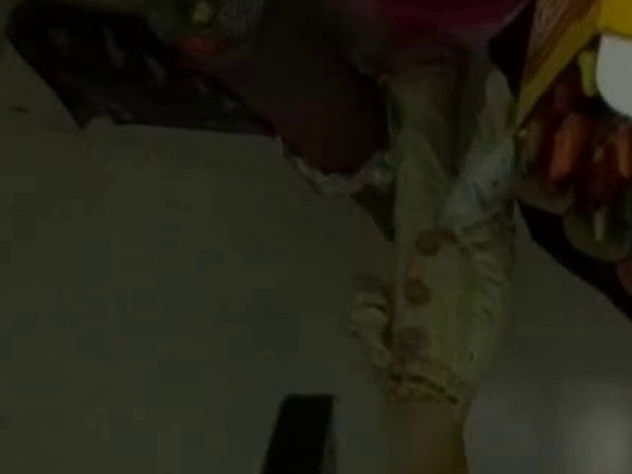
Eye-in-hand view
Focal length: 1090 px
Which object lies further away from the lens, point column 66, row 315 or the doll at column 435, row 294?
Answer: point column 66, row 315
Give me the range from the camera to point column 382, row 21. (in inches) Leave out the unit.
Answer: 16.9
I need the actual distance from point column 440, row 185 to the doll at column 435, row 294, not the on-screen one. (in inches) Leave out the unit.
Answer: 1.8
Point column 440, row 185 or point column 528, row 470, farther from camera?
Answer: point column 528, row 470
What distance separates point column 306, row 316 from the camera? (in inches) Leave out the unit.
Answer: 24.4
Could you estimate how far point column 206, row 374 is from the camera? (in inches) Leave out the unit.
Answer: 24.1
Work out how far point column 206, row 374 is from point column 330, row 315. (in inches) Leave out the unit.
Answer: 3.0
